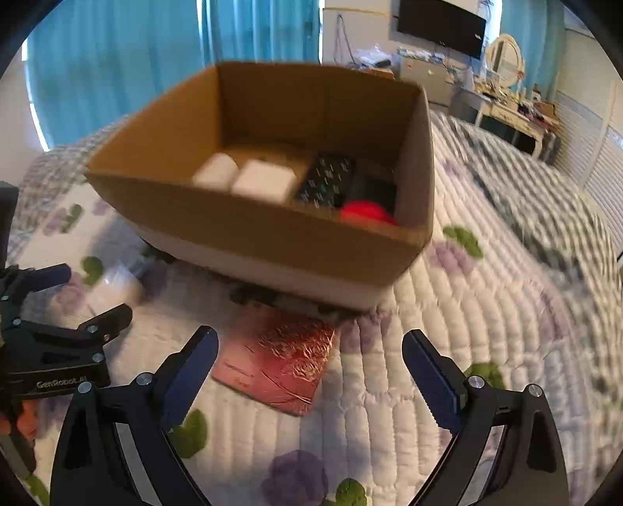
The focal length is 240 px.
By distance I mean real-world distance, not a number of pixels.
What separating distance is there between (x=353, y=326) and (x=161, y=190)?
14.4 cm

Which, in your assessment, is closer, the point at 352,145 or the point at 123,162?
the point at 123,162

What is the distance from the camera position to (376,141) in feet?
0.751

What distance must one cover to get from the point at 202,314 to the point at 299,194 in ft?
0.417

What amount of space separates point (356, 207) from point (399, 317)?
0.274 feet

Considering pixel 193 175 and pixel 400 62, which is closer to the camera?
pixel 193 175

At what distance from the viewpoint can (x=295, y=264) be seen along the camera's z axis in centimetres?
11.5

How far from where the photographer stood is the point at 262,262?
4.89 inches

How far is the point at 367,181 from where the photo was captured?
0.183 metres

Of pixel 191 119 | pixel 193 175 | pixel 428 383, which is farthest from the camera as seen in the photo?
pixel 193 175

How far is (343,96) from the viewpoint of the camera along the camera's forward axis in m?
0.198

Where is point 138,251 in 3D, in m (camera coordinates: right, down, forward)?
(-0.171, -0.004, 0.194)

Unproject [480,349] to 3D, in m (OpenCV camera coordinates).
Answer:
(0.112, 0.063, 0.122)

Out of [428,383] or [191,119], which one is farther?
[191,119]

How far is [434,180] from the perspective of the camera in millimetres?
96

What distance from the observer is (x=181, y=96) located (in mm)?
168

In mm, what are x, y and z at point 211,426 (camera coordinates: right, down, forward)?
(-66, 114, 119)

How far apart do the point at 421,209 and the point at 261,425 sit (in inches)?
6.09

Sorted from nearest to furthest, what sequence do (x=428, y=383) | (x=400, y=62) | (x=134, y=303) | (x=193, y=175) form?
(x=428, y=383) → (x=134, y=303) → (x=193, y=175) → (x=400, y=62)

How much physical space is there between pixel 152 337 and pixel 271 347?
0.325ft

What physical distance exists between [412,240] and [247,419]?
5.63 inches

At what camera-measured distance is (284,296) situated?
0.181 m

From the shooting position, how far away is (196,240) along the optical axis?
124 millimetres
